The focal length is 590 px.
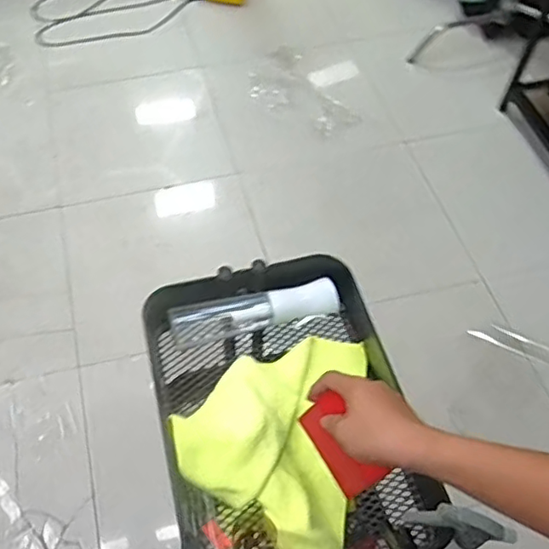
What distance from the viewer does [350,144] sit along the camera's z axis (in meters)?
1.942

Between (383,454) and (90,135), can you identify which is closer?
(383,454)

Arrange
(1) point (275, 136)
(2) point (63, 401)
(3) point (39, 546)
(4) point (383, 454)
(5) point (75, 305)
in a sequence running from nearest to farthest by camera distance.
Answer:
(4) point (383, 454) → (3) point (39, 546) → (2) point (63, 401) → (5) point (75, 305) → (1) point (275, 136)

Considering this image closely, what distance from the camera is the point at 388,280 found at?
1.874 meters

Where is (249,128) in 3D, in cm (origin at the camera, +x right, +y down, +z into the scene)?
(-8.9, -51.2, 212.5)

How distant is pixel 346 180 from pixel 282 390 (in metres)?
1.237

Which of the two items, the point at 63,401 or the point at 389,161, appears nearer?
the point at 63,401

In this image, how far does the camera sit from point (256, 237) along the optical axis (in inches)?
73.31

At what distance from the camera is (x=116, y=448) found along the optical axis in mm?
1444

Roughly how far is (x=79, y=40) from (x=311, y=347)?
213.8 centimetres

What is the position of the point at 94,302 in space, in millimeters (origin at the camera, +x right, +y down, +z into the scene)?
(-523, 81, 1682)

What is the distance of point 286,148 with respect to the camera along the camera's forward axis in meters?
2.012

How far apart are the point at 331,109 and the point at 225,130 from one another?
39.5 cm

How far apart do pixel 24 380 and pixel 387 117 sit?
1544 millimetres

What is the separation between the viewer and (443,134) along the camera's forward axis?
85.60 inches

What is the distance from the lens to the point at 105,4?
253.2cm

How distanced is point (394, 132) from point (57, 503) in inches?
66.18

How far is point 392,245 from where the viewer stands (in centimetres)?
188.9

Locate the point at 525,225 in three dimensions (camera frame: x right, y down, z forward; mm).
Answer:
(796, -151, 1970)

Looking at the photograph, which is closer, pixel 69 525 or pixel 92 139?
pixel 69 525

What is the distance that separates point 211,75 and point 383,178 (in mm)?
735

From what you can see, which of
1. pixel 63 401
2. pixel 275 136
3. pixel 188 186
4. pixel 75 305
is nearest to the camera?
pixel 63 401

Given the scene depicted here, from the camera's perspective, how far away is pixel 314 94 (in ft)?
7.389
